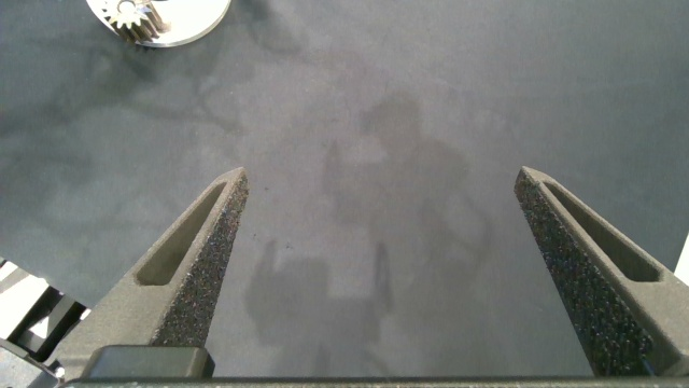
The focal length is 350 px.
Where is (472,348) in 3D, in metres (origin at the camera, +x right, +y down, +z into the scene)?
(0.117, 0.147, 0.333)

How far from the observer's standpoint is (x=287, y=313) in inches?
12.47

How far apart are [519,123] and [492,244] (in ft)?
0.441

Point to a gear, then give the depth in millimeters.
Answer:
(135, 16), 315 millimeters

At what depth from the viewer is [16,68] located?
320 millimetres

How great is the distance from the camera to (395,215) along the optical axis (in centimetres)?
34.3

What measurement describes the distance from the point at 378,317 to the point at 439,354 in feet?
0.224

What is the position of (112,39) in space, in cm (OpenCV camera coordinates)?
(-22.9, -15.0, 33.5)

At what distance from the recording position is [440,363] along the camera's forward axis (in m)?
0.327

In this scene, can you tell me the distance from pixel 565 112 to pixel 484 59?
10.7cm

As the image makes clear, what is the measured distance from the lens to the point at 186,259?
0.084 m

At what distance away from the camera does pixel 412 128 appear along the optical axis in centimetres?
35.9

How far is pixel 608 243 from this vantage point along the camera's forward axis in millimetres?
90

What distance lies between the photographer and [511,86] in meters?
0.381

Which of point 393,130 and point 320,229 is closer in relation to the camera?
point 320,229

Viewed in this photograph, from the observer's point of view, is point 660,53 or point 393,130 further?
point 660,53

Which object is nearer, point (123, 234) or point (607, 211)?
point (123, 234)

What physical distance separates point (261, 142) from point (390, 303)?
7.74 inches
